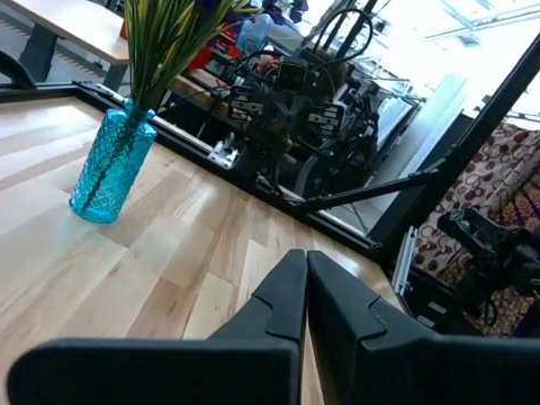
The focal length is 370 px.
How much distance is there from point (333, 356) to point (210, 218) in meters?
0.503

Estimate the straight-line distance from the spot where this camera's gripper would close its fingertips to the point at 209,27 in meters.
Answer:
0.294

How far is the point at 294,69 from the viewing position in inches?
22.67

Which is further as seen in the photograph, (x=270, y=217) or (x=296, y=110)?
(x=270, y=217)

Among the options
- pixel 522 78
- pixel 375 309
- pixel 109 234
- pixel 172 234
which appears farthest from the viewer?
pixel 522 78

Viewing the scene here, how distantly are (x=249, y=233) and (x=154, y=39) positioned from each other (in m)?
0.330

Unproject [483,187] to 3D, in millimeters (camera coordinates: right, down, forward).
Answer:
(1908, -136, 3215)

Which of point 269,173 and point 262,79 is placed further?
point 269,173

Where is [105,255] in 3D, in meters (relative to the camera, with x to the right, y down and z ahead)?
(-0.166, 0.054, 0.367)

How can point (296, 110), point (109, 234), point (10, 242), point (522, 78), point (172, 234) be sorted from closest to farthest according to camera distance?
point (10, 242) < point (109, 234) < point (172, 234) < point (296, 110) < point (522, 78)

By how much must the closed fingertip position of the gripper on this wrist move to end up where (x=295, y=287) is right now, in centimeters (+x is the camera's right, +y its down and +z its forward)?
(-0.6, -0.2, -3.1)

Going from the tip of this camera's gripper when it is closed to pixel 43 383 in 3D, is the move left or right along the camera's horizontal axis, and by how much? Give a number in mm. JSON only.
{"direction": "left", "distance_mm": 34}

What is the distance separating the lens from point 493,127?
0.715 metres

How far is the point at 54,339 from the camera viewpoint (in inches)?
10.32

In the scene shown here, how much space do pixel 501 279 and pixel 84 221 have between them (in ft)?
2.651

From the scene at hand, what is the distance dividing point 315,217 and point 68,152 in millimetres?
490

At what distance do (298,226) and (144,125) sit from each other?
0.432 m

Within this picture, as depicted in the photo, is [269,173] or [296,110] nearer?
[296,110]

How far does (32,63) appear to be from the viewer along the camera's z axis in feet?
4.991

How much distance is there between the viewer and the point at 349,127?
190.7cm

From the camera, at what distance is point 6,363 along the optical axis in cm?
23.0

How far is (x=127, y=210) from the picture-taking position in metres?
0.462

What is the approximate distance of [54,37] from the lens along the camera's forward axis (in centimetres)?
146.9

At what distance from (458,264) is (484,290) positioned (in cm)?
229.3

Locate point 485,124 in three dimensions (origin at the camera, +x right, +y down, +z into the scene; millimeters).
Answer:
(429, -156, 715)

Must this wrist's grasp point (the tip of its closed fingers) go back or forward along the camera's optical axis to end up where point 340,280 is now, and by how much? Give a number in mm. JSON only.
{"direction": "back", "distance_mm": 27}

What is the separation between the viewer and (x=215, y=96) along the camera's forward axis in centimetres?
171.9
